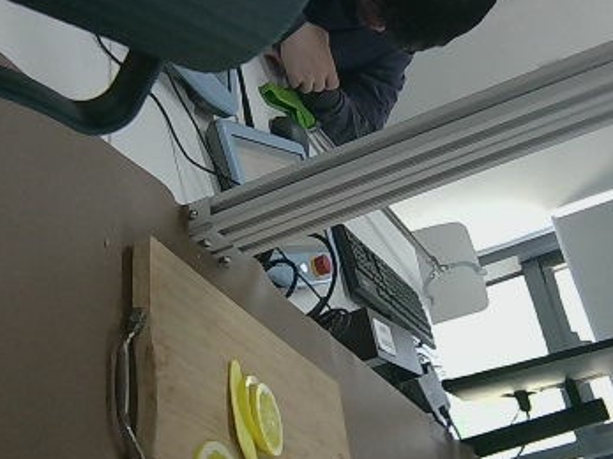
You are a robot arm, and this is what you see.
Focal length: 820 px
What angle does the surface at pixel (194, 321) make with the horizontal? ~0°
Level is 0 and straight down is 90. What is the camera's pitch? ~18°
